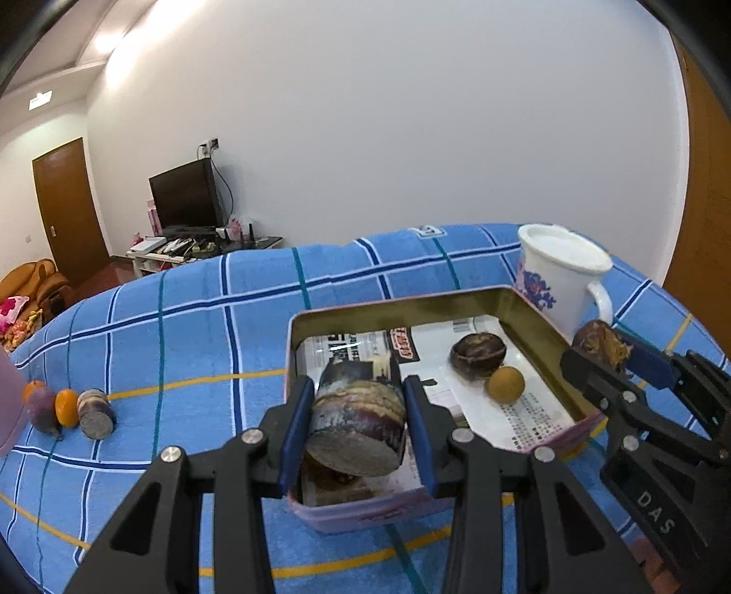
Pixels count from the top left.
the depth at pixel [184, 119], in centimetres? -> Approx. 127.7 cm.
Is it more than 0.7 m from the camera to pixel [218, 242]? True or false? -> True.
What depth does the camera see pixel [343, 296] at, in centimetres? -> Approx. 26.4 cm.
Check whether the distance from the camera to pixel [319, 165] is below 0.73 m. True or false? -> False.
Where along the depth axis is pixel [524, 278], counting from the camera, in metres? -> Approx. 0.221 m.
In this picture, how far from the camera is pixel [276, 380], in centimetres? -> Approx. 21.9 cm.
